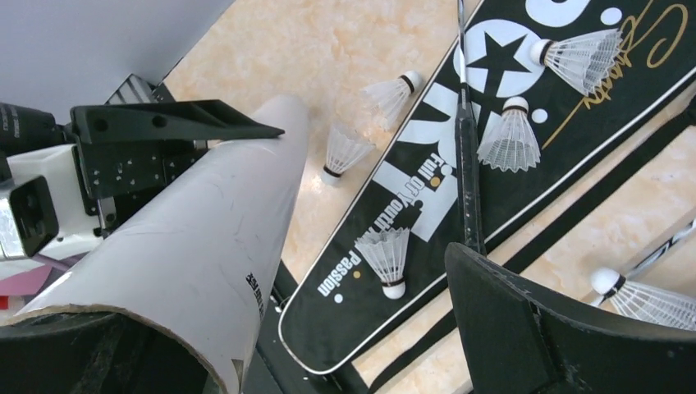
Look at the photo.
In an image editor, if I drag the white tube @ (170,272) horizontally until it overlaps the gripper, which direction, left or right, do I drag?
=> Right.
After releasing the white shuttlecock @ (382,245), which way in the camera image should the wrist move to get to the white tube, left or right?
=> Left.
